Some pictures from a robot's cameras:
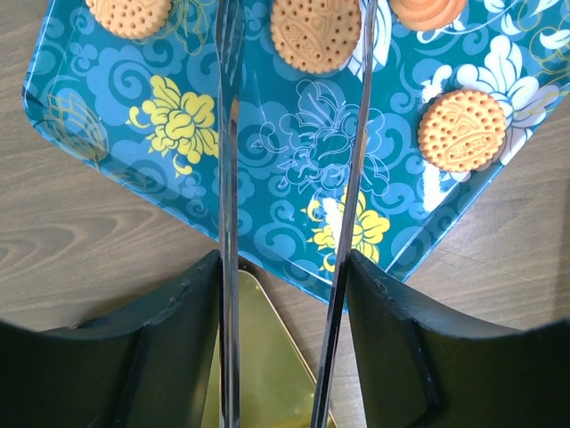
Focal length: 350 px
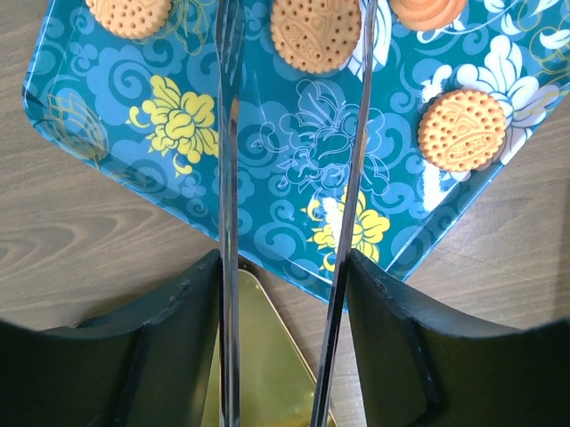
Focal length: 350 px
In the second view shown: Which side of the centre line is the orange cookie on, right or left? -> Right
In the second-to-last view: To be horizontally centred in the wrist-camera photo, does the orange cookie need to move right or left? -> Left
